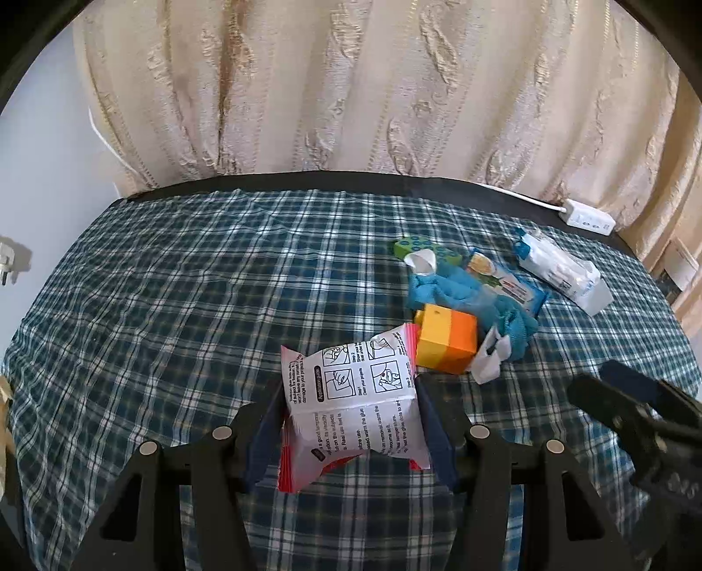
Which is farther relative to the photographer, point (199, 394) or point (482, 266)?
point (482, 266)

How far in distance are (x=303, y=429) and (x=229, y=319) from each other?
0.140 m

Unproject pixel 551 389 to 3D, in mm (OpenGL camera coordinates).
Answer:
(162, -66, -171)

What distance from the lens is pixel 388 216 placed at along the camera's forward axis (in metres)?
0.311

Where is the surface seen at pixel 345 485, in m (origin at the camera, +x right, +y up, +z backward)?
(-0.004, -0.100, -0.131)

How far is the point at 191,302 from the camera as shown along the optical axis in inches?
8.28

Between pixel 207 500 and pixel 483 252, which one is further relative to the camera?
pixel 483 252

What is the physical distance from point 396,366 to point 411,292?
0.096 m

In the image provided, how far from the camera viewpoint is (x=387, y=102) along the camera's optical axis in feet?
0.972

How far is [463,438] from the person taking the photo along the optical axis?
7.3 centimetres

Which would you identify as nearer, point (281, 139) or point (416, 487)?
point (416, 487)

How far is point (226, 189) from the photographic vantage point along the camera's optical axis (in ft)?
1.147

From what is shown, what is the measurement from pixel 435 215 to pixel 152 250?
1.168 ft

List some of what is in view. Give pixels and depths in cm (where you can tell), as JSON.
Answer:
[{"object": "checked tablecloth", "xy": [176, 308], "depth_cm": 20.5}, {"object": "green block", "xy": [404, 248]}]

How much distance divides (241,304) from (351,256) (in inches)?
4.40

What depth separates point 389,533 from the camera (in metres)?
0.111

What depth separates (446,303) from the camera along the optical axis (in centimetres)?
18.4

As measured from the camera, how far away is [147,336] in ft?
0.600
